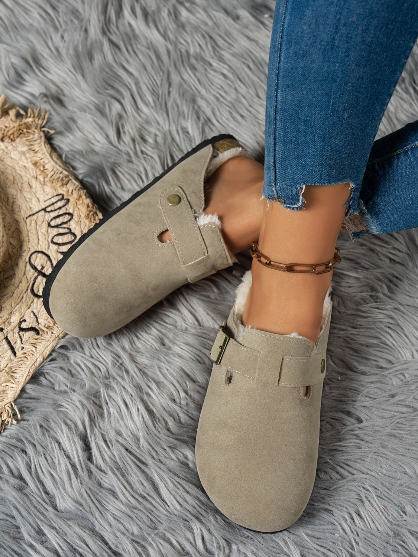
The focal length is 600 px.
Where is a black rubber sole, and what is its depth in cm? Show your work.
Location: (114, 212)
Endpoints: (42, 290), (228, 133)
Size in the image = sqrt((228 - 42)^2 + (290 - 133)^2) = 243 px
Real size ≈ 21.8 cm
Distance from the camera = focal length * real size / size in the image = 600 * 21.8 / 243 = 53.8 cm
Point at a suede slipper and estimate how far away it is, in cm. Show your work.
Location: (262, 422)
Endpoints: (249, 277), (253, 528)
Size in the image = sqrt((253 - 249)^2 + (528 - 277)^2) = 251 px
Real size ≈ 20.6 cm
Distance from the camera = focal length * real size / size in the image = 600 * 20.6 / 251 = 49.2 cm
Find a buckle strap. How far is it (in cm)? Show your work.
Location: (252, 357)
Endpoints: (211, 349), (324, 376)
Size in the image = sqrt((324 - 211)^2 + (376 - 349)^2) = 116 px
Real size ≈ 9.5 cm
Distance from the camera = focal length * real size / size in the image = 600 * 9.5 / 116 = 49.1 cm
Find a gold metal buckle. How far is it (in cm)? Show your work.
Location: (223, 344)
Endpoints: (218, 365), (224, 326)
Size in the image = sqrt((224 - 218)^2 + (365 - 326)^2) = 39 px
Real size ≈ 3.3 cm
Distance from the camera = focal length * real size / size in the image = 600 * 3.3 / 39 = 50.8 cm
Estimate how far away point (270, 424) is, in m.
0.49
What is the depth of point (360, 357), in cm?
56.9
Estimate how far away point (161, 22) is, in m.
0.64
